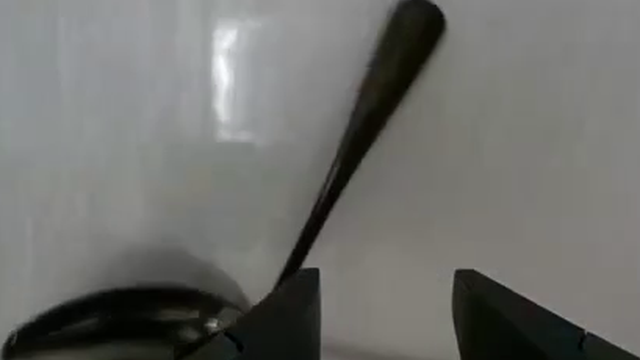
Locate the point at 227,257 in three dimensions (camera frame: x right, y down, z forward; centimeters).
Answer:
(-2.9, 2.4, 16.0)

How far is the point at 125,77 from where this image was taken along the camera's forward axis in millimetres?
151

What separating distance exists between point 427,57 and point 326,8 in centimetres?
3.3

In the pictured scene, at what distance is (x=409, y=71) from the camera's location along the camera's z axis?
15.0cm

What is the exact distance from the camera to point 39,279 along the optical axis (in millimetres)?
161

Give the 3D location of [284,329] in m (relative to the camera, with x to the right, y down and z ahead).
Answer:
(-0.005, 0.022, 0.075)

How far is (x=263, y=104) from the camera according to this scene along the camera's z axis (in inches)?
5.99

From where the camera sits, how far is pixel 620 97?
15.1cm

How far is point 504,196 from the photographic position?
156 mm

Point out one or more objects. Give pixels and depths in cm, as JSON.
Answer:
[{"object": "bowl", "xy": [125, 332], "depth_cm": 15.9}, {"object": "black spoon", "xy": [352, 152], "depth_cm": 15.5}]

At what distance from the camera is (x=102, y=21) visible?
14.8cm

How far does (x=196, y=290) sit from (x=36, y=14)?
0.09m

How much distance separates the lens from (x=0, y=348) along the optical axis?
16.5 centimetres

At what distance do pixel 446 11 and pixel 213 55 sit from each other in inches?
2.70

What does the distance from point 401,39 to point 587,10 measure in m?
0.06
